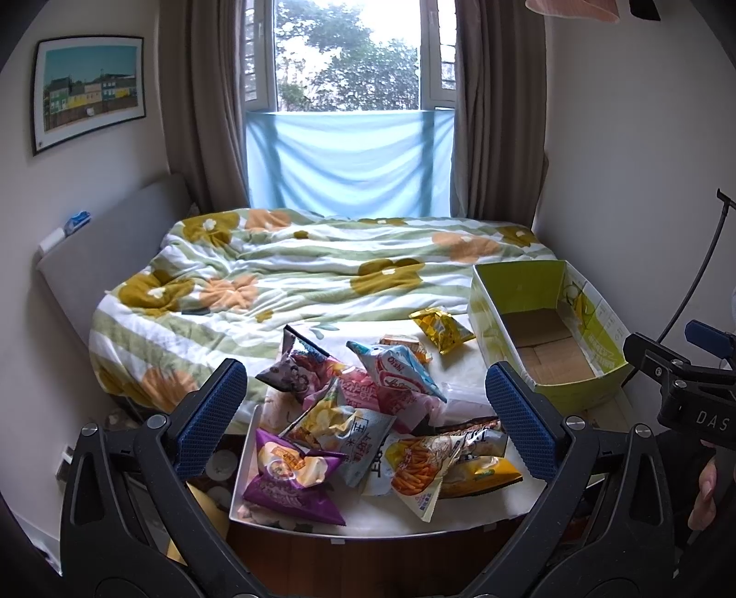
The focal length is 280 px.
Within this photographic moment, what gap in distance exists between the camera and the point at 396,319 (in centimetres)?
89.3

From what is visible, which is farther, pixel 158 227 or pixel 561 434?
pixel 158 227

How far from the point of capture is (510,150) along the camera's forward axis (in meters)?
1.31

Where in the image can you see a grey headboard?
[106,249]

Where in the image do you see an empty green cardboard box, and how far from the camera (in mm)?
(548, 331), 560 mm

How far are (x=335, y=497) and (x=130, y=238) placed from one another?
4.095 ft

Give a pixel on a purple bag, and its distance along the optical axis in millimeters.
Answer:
(290, 483), 253 millimeters

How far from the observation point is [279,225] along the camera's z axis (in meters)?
1.39

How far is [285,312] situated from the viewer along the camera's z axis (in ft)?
3.08

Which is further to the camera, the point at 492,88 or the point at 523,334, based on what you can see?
the point at 492,88

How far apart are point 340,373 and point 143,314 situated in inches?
32.92

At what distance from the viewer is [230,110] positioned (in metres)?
1.15

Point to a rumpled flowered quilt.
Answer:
(299,272)

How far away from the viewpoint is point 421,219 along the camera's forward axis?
61.03 inches

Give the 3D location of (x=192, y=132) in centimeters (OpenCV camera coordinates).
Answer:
(-95.7, -81.7, 115.5)

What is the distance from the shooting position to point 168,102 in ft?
3.45

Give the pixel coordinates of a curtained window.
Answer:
[350, 115]

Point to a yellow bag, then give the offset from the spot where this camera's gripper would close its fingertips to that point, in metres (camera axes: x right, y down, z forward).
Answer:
(442, 329), offset (0.141, 0.055, 0.400)

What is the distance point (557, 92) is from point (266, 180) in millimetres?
1733

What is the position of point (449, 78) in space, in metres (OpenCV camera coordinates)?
(0.460, -1.177, 1.272)

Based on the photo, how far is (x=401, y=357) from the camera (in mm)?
342

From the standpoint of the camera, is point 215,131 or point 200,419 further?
point 215,131

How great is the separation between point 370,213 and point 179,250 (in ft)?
3.58
